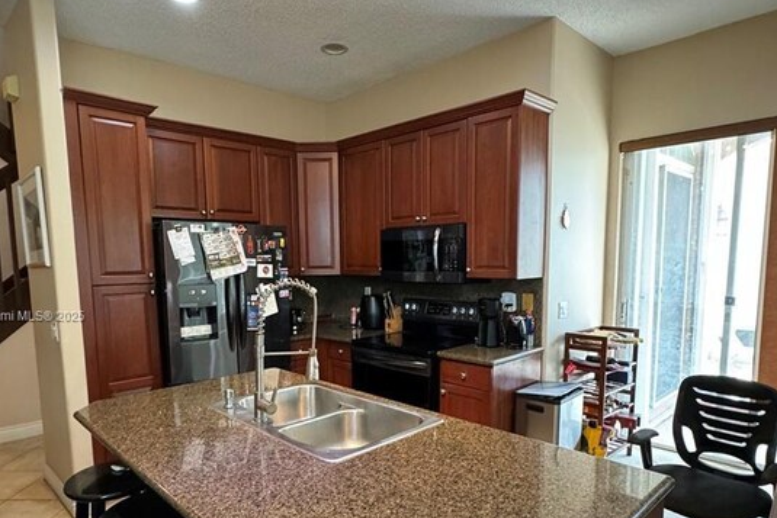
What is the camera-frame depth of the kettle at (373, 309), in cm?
437.9
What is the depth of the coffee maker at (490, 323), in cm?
355.3
